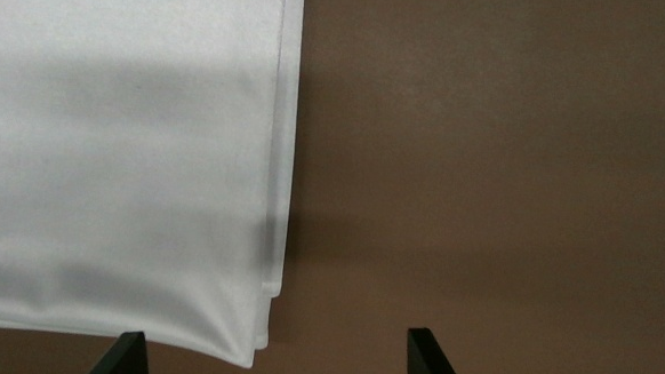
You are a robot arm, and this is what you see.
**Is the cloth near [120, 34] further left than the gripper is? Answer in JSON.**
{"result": true}

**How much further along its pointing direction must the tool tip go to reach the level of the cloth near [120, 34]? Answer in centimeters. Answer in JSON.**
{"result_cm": 9.9}

